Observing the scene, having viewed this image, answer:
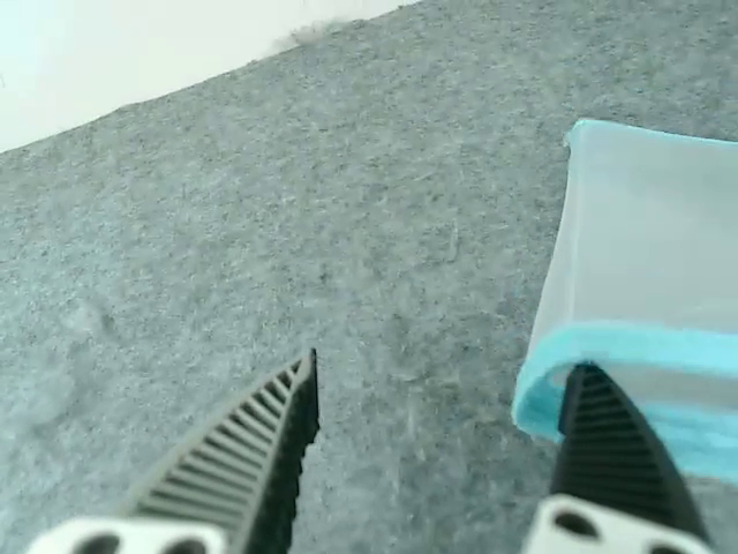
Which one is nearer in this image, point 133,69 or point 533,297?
point 533,297

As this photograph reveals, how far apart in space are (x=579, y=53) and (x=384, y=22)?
0.415 ft

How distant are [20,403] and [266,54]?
0.839ft

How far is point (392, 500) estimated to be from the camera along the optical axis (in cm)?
20.6

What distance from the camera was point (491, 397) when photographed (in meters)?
0.216

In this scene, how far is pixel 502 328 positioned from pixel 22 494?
0.231 meters

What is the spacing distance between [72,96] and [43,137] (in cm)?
3.9

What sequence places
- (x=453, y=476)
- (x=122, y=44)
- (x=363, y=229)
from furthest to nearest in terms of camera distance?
(x=122, y=44) → (x=363, y=229) → (x=453, y=476)

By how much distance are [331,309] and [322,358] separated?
0.080 ft

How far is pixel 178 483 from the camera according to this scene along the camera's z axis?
0.277 feet

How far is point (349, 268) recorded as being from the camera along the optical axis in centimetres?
25.8

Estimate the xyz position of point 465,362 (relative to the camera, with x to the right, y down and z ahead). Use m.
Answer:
(0.042, 0.035, 0.225)

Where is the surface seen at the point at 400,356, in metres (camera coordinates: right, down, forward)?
(0.014, 0.033, 0.232)

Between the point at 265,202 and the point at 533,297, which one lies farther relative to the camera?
the point at 265,202

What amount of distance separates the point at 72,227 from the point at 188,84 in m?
0.123

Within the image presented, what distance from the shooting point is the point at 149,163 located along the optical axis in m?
0.324

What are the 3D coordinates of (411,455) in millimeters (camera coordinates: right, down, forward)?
(17, 70, 212)

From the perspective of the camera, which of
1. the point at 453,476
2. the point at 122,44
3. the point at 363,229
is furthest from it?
the point at 122,44

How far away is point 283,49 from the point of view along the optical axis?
352mm

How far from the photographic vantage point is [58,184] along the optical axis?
33.2 cm

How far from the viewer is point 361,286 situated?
252 mm

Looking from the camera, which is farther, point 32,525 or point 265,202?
point 265,202

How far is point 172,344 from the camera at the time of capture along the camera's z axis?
0.259m
